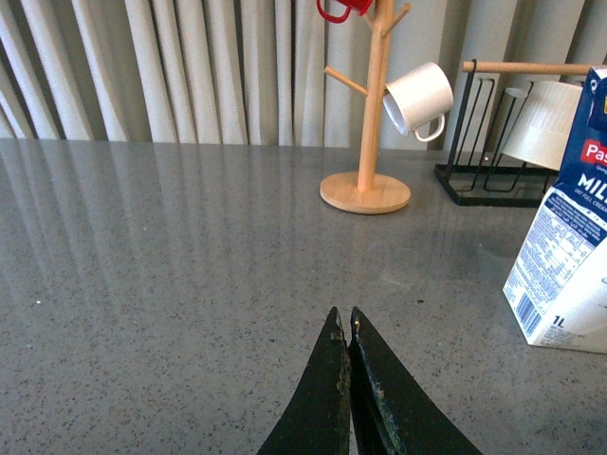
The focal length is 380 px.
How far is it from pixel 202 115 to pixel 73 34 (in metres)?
0.255

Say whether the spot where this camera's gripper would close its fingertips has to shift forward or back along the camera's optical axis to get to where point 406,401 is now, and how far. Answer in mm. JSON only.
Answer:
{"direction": "back", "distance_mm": 35}

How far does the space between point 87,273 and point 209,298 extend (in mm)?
130

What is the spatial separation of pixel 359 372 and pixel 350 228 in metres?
0.388

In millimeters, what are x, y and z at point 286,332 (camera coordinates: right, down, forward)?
(-14, 79, 305)

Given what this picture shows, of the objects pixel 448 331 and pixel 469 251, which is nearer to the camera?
pixel 448 331

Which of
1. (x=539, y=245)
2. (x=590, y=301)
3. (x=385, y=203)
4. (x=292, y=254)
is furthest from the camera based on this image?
(x=385, y=203)

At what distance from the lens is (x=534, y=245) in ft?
1.021

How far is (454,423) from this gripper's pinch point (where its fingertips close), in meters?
0.190

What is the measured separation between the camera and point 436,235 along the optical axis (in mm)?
453

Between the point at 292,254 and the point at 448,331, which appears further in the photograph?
the point at 292,254

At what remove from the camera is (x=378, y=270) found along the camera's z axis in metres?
0.385

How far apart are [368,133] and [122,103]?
0.506m

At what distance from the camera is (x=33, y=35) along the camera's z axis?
2.118 ft

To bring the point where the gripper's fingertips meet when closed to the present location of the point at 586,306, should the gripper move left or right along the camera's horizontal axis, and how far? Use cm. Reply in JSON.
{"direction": "right", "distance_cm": 18.8}

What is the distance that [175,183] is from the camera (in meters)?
0.571

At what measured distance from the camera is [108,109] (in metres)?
0.716

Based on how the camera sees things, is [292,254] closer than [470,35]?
Yes

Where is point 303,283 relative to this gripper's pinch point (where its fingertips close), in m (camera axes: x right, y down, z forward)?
(-0.010, 0.027, 0.261)

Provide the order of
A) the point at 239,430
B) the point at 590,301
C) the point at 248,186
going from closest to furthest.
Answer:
the point at 239,430 < the point at 590,301 < the point at 248,186

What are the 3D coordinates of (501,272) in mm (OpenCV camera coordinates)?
(204, 40, 389)

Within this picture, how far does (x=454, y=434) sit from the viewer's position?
0.061m

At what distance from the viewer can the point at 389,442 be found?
63 millimetres

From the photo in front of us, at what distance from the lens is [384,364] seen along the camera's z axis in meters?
0.076

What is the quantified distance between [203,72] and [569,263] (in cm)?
63.0

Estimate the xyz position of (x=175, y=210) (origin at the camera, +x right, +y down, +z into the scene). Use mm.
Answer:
(-166, -29, 490)

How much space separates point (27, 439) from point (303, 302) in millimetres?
208
